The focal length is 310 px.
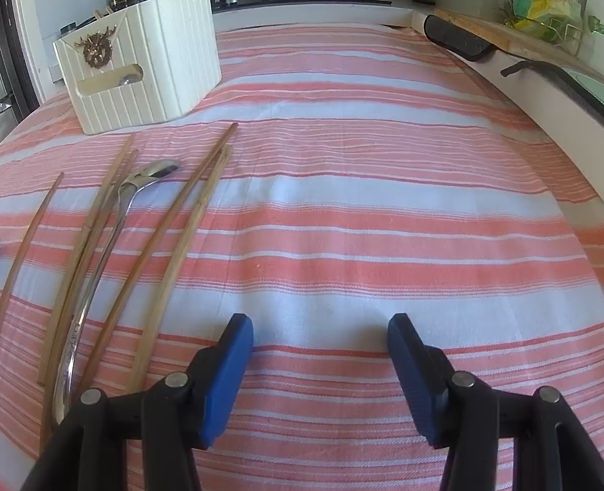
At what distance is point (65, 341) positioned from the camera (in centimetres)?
11.5

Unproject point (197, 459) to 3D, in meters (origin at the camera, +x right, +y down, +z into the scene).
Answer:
(-0.039, 0.077, 0.085)

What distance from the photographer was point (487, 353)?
0.10 meters

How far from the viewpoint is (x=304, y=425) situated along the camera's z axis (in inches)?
3.75

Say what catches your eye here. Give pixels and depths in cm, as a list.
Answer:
- metal spoon (144,179): 19.2 cm

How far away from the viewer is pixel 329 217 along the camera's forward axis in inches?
6.31

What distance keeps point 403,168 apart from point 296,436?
16.3 cm

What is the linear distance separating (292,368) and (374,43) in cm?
50.3

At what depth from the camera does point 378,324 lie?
12.0 centimetres

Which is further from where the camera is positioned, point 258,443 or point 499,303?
point 499,303

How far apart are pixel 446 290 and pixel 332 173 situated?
3.87 inches

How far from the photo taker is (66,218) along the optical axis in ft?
0.59

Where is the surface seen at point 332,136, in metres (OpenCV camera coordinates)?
(0.022, -0.079, 0.213)

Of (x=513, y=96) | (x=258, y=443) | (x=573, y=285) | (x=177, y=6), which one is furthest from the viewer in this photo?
(x=513, y=96)

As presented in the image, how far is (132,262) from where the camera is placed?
0.15 metres

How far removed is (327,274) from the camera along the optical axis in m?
0.14

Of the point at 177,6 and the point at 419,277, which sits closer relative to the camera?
the point at 419,277

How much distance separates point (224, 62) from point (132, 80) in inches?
7.49
